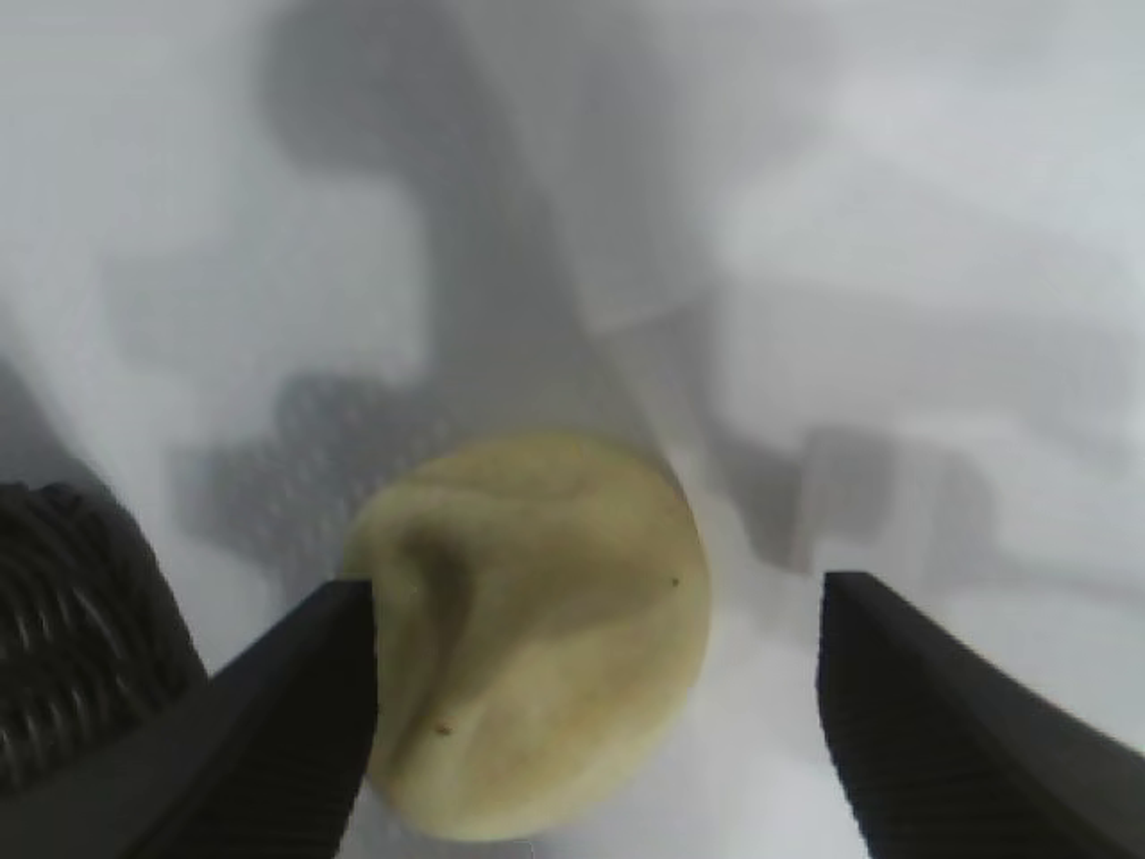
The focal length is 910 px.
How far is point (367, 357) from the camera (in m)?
0.18
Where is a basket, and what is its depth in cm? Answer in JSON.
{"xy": [72, 680], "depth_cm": 17.2}
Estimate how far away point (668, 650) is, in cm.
13.5
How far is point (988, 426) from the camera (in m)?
0.14
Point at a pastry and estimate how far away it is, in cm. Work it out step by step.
Pixel: (539, 627)
Opposite edges: (513, 438), (556, 824)
Apparent size = √((556 - 513)² + (824 - 438)²) = 388 px
True size ≈ 5.8 cm
Depth = focal length · true size / apparent size = 910 · 5.8 / 388 = 13.6 cm
